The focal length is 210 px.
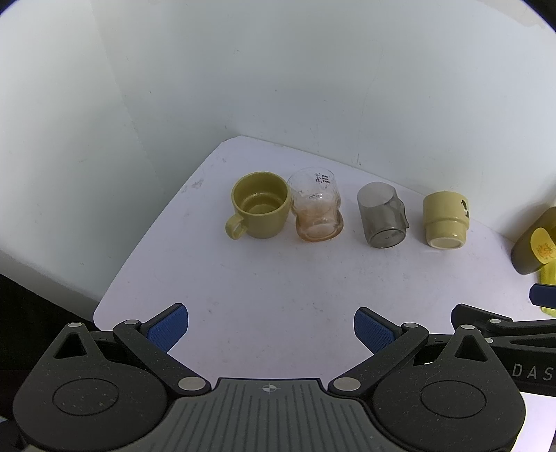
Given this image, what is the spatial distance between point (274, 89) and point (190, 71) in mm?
178

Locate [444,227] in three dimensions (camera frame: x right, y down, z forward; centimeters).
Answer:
(26.0, -1.1, 25.6)

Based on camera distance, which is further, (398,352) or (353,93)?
(353,93)

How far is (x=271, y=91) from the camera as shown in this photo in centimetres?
32.6

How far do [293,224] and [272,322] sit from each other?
0.15 meters

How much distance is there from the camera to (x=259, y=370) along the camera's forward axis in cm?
23.2

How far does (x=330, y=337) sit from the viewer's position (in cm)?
25.0

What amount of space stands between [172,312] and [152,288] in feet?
0.76

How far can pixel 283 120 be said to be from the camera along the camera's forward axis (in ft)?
1.22

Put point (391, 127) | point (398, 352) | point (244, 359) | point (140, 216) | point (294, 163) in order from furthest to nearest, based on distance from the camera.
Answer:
point (140, 216), point (294, 163), point (391, 127), point (244, 359), point (398, 352)

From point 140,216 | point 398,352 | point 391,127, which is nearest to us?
point 398,352

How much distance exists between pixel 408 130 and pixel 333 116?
0.14m

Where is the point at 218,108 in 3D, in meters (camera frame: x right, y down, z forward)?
(-0.119, -0.260, 0.377)

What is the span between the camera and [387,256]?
30.5 centimetres

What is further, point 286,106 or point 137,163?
point 137,163

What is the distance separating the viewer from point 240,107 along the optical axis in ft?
1.21

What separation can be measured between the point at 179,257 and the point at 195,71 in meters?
0.36

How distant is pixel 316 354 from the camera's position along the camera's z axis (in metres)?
0.24

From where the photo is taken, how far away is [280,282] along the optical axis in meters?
0.29

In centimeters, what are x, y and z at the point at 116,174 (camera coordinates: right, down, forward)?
(-40.7, -15.2, 42.0)

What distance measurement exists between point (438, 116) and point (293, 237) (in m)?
0.33

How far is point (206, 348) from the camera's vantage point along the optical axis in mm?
246

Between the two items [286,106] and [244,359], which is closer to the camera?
[244,359]
